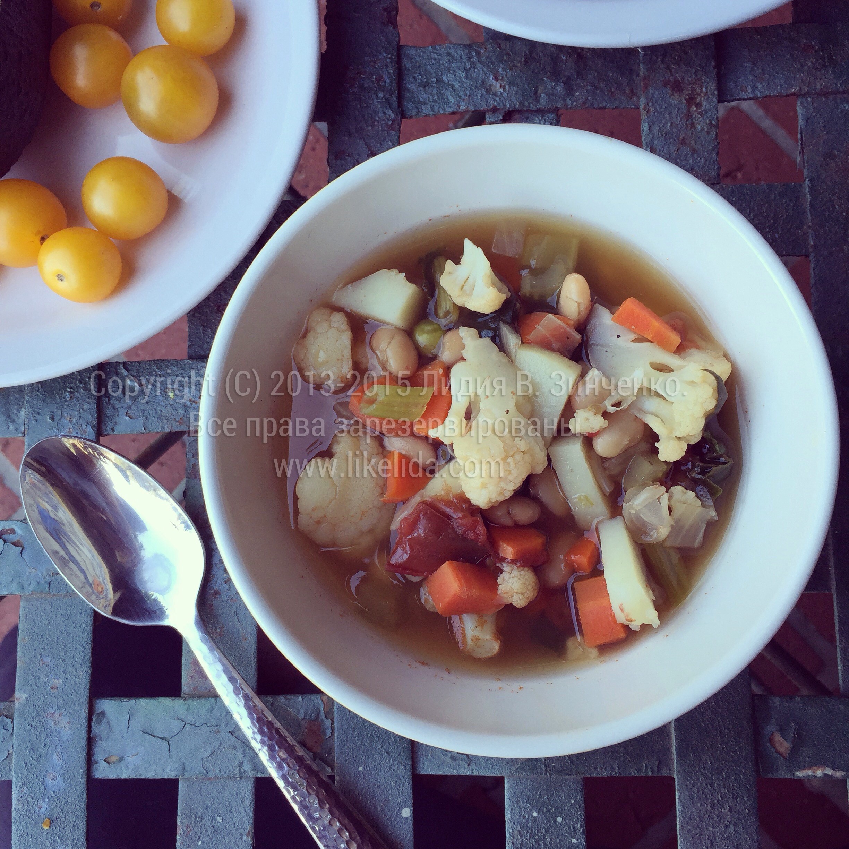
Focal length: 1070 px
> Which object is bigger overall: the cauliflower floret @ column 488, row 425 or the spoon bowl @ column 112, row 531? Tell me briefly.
Probably the spoon bowl.
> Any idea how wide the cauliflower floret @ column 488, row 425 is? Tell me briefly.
About 23 millimeters, judging by the image.
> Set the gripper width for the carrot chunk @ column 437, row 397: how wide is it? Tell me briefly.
Around 10 millimeters, I'd say.
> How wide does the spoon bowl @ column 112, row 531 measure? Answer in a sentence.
It measures about 34 millimeters.
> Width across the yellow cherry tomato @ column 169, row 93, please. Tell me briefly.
About 25 millimeters across.
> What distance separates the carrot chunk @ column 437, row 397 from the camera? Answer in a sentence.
The depth is 268 millimeters.
